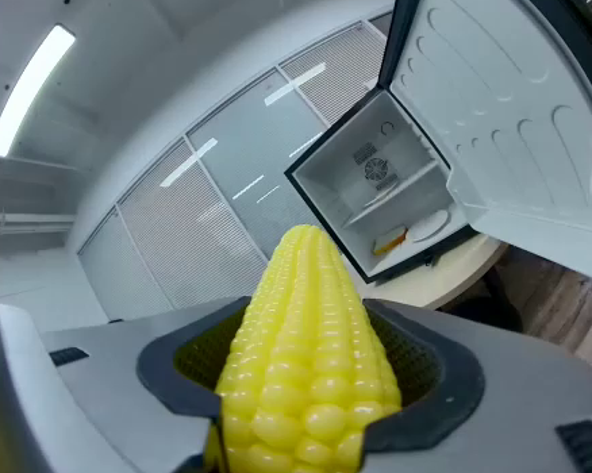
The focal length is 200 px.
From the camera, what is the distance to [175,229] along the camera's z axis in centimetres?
181.6

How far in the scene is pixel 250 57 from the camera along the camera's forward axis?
152.2cm

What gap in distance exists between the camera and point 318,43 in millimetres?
1430

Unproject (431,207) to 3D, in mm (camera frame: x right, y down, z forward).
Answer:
(477, -89, 628)

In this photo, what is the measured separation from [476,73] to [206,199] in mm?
1901

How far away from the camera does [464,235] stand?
452mm

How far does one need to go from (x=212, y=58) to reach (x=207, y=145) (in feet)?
3.28

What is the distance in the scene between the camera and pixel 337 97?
150.1 centimetres

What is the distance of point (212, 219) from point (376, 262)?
150.2cm

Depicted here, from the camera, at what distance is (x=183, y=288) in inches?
73.97

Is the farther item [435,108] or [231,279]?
[231,279]

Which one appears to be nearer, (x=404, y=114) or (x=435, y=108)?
(x=435, y=108)

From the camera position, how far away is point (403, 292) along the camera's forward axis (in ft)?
1.70

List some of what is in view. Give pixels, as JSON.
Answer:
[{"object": "knobbly yellow corn", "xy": [303, 322]}]

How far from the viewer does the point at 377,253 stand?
27.35 inches

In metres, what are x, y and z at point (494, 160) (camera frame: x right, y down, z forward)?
(0.322, -0.111, 0.232)

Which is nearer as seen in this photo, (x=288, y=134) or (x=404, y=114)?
(x=404, y=114)

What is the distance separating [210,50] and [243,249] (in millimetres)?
2122
